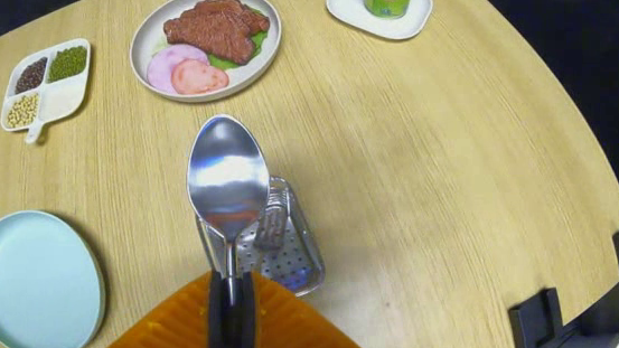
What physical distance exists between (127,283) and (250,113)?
10.13 inches

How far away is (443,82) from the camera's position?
41.6 centimetres

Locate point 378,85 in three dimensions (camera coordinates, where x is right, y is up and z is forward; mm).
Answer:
(85, 116, 418)

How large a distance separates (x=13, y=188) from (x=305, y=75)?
1.406 feet

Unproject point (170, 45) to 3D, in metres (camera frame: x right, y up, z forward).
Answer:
(-0.190, 0.205, 0.454)

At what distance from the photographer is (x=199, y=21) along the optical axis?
435 millimetres

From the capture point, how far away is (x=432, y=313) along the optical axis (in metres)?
0.315

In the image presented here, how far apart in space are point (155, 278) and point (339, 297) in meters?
0.183

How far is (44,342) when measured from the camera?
0.958 feet

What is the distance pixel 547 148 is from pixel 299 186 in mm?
303

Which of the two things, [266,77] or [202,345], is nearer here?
[202,345]

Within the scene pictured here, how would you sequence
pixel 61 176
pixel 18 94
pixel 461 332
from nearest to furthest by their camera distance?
pixel 461 332
pixel 61 176
pixel 18 94

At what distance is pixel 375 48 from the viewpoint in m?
0.443

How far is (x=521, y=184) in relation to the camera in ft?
1.180

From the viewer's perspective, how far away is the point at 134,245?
13.84 inches

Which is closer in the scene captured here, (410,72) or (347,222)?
(347,222)

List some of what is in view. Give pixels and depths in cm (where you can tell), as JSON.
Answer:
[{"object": "round bench", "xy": [402, 158], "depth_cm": 37.9}, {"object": "light blue plate", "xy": [35, 283], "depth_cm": 32.1}, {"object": "spoon", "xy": [228, 178]}, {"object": "divided white tray", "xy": [47, 87], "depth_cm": 43.3}, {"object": "grey dish", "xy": [147, 47], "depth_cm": 45.0}, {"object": "white coaster", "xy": [349, 2], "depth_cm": 47.1}]

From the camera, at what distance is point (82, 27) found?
0.505 m
